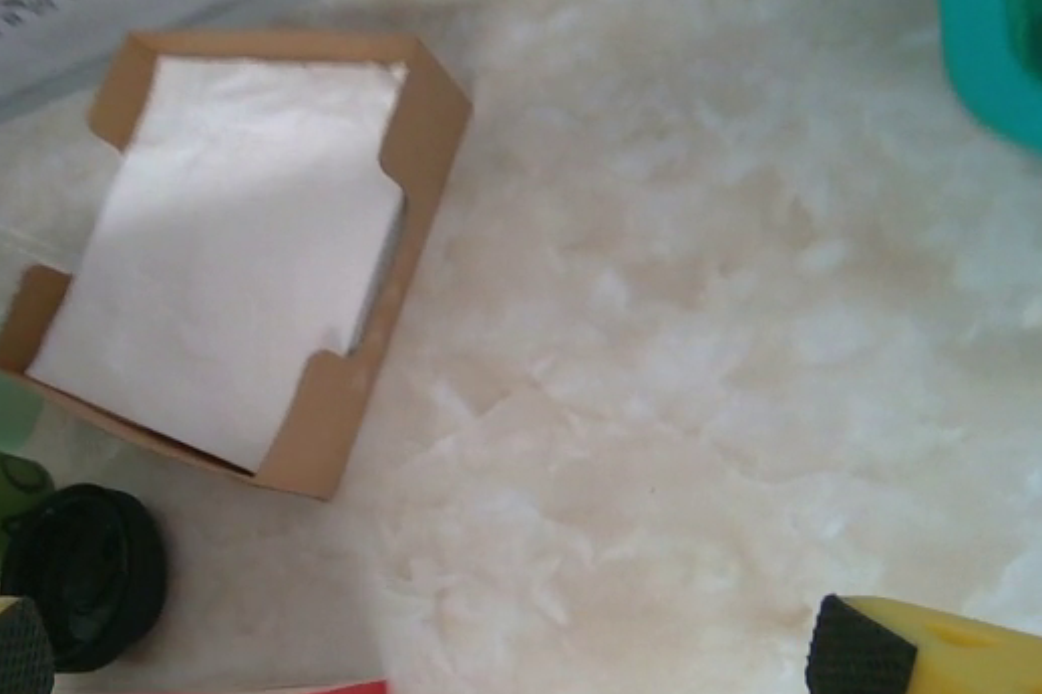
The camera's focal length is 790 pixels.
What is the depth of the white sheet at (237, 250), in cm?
39.2
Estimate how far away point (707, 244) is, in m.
0.317
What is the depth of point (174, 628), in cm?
39.0
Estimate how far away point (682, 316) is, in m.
0.313
